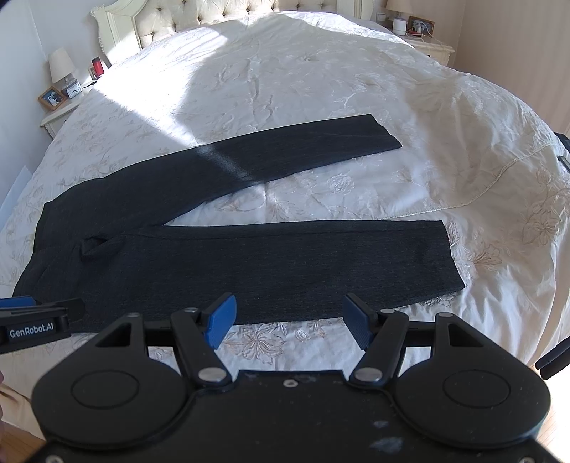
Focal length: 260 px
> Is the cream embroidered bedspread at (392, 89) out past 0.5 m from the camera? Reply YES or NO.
YES.
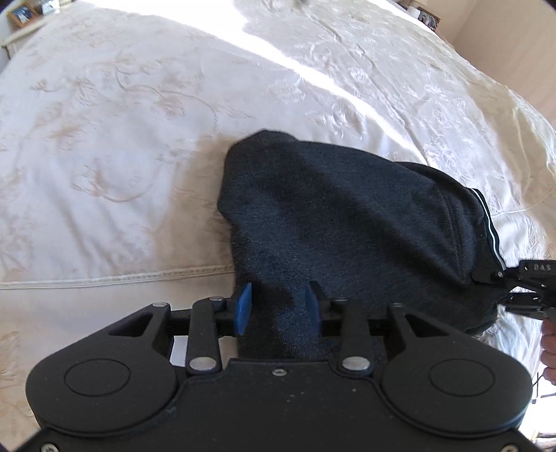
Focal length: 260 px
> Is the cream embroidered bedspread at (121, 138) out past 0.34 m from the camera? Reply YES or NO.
NO.
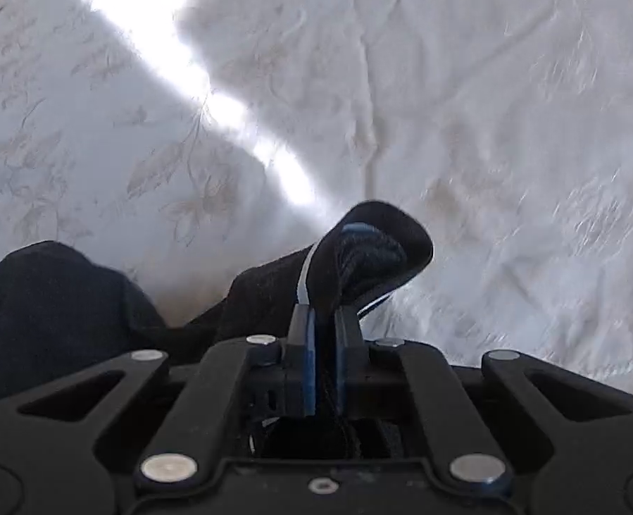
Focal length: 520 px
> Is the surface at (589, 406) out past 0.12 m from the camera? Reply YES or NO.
NO.
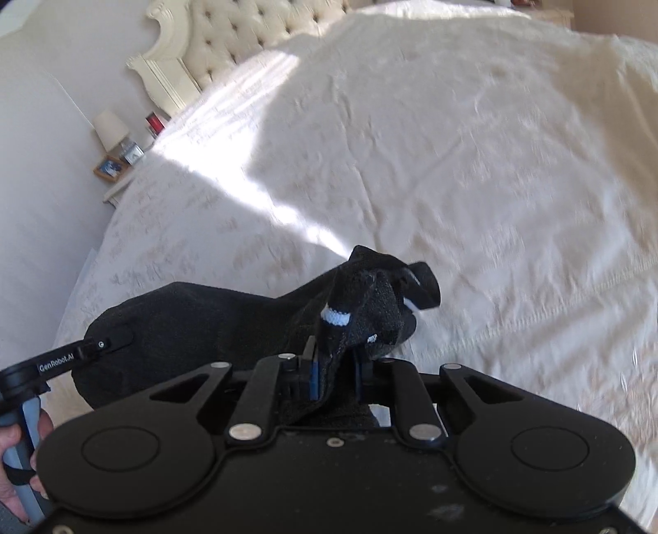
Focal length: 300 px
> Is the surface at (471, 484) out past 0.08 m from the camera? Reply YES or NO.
NO.
